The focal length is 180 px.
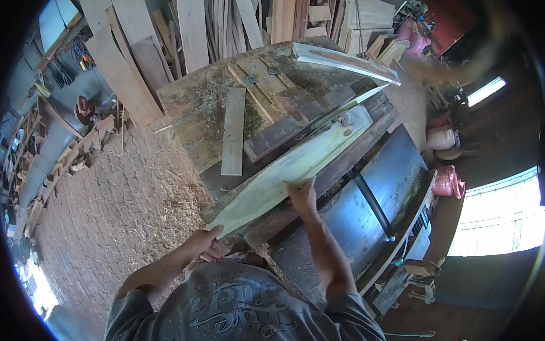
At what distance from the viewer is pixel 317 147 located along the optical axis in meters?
0.635

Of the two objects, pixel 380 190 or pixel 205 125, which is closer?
pixel 205 125

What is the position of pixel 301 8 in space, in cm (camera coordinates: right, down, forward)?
(29.9, -168.5, 131.3)

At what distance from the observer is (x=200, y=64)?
52.31 inches

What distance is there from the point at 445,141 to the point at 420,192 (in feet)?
7.635

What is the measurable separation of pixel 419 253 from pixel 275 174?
43.35 inches

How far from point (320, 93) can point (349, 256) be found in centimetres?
71.1

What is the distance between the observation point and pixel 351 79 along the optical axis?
2.761 feet

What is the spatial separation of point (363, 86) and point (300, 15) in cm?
130.6

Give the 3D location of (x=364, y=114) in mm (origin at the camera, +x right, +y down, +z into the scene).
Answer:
(424, -257, 736)

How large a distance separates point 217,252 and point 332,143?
558 millimetres

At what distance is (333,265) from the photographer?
41.1 centimetres

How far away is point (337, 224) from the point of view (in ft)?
2.119

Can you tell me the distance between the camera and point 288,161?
0.601m

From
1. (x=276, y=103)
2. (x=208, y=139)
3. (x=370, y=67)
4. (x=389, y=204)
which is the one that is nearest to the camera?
(x=208, y=139)

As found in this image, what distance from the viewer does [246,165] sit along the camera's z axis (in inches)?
23.42

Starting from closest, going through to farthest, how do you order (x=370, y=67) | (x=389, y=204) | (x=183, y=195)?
(x=389, y=204)
(x=370, y=67)
(x=183, y=195)

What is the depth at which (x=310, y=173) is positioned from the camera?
61.8 centimetres

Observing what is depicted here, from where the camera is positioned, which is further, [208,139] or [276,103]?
[276,103]

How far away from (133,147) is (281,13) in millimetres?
1955

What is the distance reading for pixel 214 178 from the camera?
22.19 inches

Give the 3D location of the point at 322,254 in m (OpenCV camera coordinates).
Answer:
(0.136, 0.229, 0.444)

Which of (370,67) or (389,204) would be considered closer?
(389,204)
